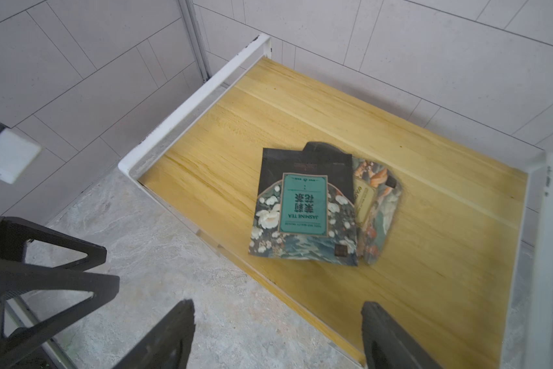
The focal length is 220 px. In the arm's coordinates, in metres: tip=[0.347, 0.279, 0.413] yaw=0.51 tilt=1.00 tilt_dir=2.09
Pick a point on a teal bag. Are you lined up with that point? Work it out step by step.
Teal bag: at (303, 203)
Where the gripper would land, going straight down: (281, 322)
Gap right in the image ≈ 0.019 m
Gap up in the image ≈ 0.073 m
Image right, in the arm's axes = (cos(yaw), sin(yaw)) = (cos(0.51), sin(0.51)) = (0.873, 0.488)
Image up, in the arm's axes = (-sin(yaw), cos(yaw)) = (-0.488, 0.873)
Move = gap right × image right + gap up × image up = 0.019 × (0.873, 0.488) + 0.073 × (-0.488, 0.873) = (-0.019, 0.073) m
Target = tip + move = (0.347, 0.279) + (-0.019, 0.073) = (0.328, 0.352) m
Distance to move = √((-0.019)² + 0.073²) = 0.075 m
Lined up (within 0.02 m)? 0.075 ≥ 0.02, so no
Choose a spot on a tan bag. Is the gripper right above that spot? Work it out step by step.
Tan bag: at (375, 209)
Where the gripper would land, going straight down: (281, 322)
Gap right in the image ≈ 0.079 m
Gap up in the image ≈ 0.072 m
Image right, in the arm's axes = (cos(yaw), sin(yaw)) = (cos(0.51), sin(0.51)) = (0.873, 0.488)
Image up, in the arm's axes = (-sin(yaw), cos(yaw)) = (-0.488, 0.873)
Move = gap right × image right + gap up × image up = 0.079 × (0.873, 0.488) + 0.072 × (-0.488, 0.873) = (0.034, 0.101) m
Target = tip + move = (0.347, 0.279) + (0.034, 0.101) = (0.381, 0.380) m
Distance to move = √(0.034² + 0.101²) = 0.107 m
Lined up (within 0.02 m)? 0.107 ≥ 0.02, so no
